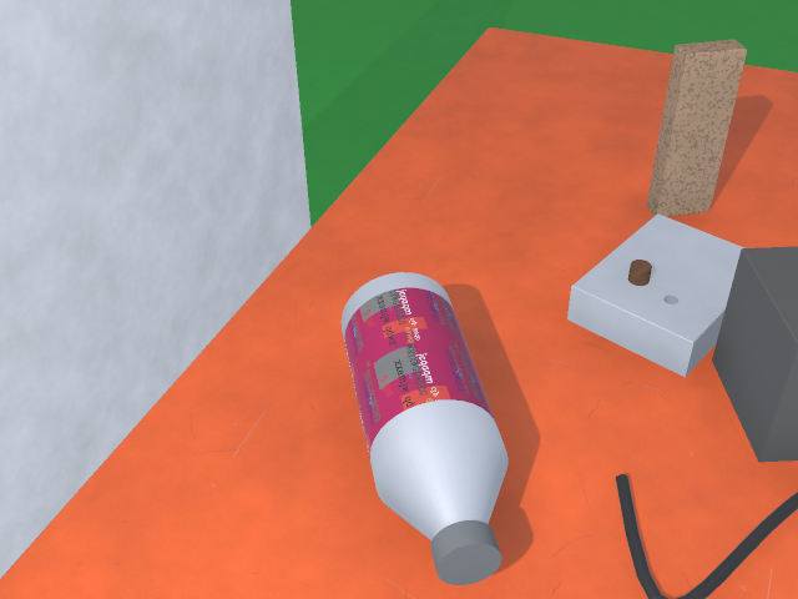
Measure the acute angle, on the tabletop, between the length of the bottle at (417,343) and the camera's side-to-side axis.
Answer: 79 deg
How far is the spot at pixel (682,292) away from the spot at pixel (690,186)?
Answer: 13.5 cm
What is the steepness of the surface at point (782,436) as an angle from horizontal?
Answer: 90 deg
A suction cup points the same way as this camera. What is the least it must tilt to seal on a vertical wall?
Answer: 39 deg
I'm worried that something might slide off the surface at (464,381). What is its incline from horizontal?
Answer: 35 deg
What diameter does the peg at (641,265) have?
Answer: 1.3 cm
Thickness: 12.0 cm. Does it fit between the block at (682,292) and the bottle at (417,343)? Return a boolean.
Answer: False
